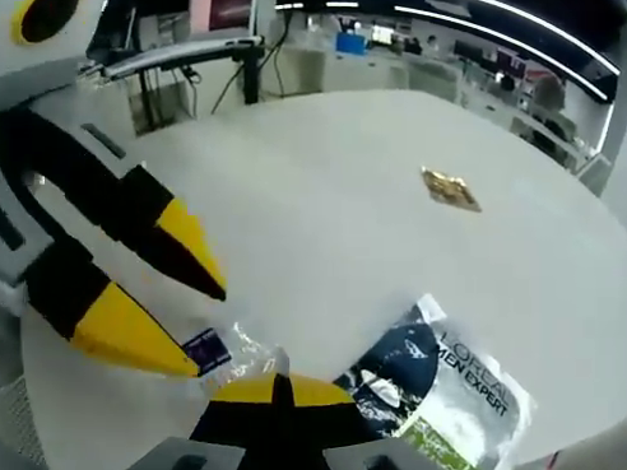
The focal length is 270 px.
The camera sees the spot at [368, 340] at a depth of 5 in.
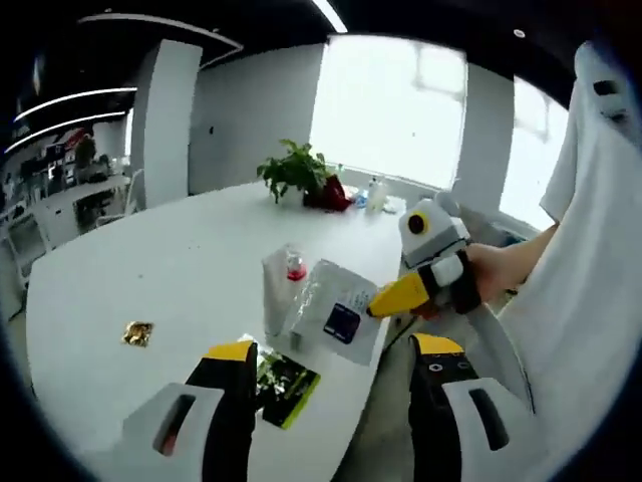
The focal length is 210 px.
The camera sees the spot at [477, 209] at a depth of 77 in.
